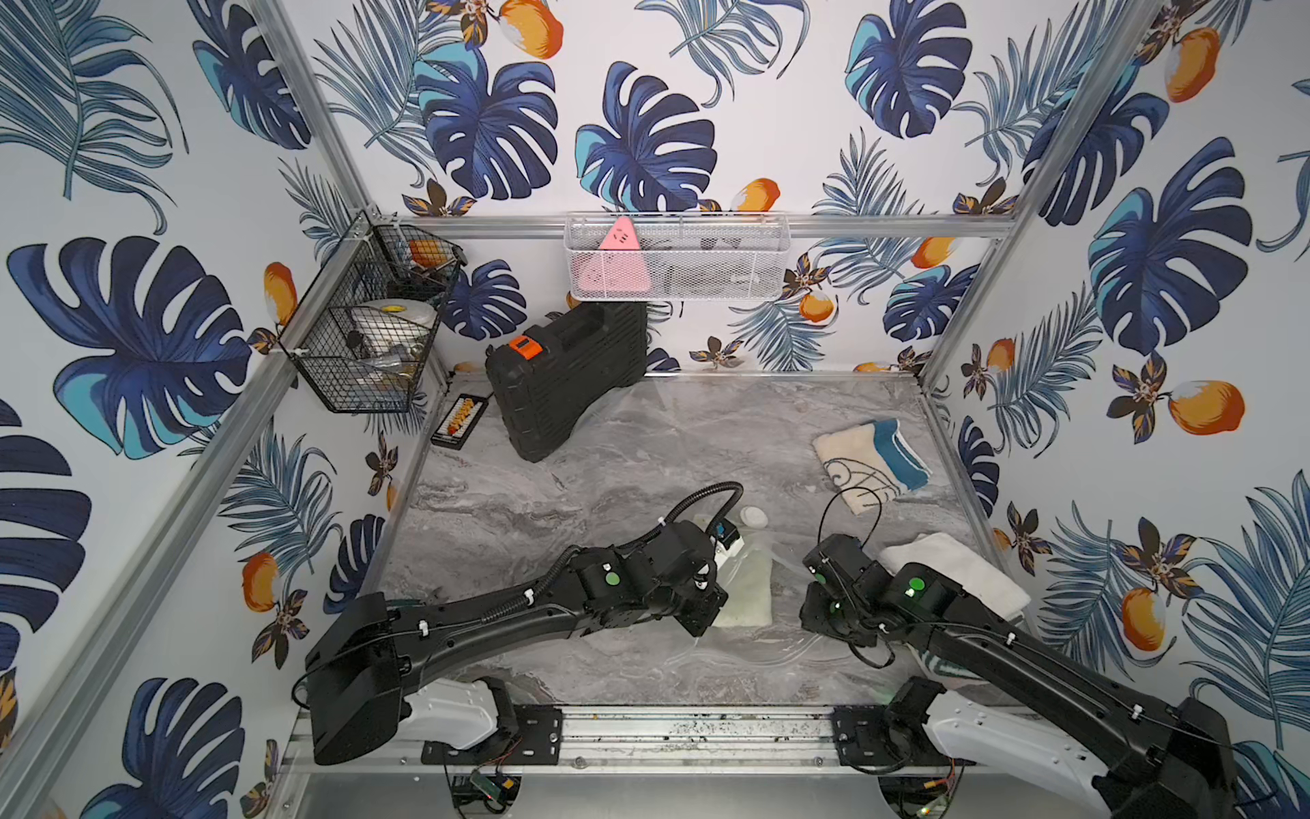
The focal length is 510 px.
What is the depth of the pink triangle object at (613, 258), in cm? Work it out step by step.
Actual size: about 11.9 cm
Edge pixels: (613, 224), (613, 293)
Size in pixels = 293 - 224 = 69 px
Distance = focal length * actual size / size in pixels = 510 * 11.9 / 69 = 88.0 cm
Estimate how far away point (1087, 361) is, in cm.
79.8
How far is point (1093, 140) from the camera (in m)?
0.801
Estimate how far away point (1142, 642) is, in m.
0.702
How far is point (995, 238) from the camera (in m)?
0.966
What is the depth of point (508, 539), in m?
0.973
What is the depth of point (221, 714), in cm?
63.0
